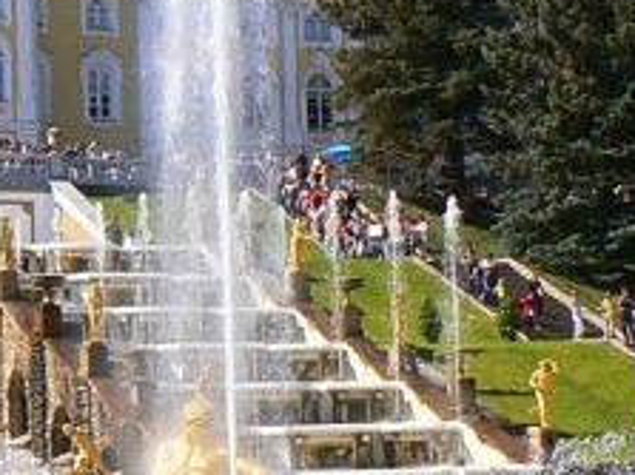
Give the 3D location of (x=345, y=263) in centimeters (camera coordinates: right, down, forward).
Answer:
(59, 55, 4915)

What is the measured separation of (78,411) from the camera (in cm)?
3458

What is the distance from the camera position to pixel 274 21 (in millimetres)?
72168

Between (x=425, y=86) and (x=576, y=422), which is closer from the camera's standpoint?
(x=576, y=422)

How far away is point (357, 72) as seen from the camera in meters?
58.0

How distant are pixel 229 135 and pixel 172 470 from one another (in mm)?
5628

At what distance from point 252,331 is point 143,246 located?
198 inches

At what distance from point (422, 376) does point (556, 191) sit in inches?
621

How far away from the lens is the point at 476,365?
4358 centimetres

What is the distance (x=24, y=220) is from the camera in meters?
50.4

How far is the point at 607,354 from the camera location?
44.6m

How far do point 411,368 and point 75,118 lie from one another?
34.8 m

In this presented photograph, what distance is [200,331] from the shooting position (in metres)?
36.8

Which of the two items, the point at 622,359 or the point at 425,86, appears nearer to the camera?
the point at 622,359

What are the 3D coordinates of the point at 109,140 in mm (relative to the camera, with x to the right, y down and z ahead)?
(-6418, -3004, 71187)

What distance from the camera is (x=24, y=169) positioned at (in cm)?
5125

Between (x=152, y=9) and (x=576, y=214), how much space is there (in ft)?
74.1

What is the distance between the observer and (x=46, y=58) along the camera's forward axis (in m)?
70.4

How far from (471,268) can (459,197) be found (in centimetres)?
833

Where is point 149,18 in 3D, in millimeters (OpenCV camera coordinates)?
(-5217, -6812, 71703)
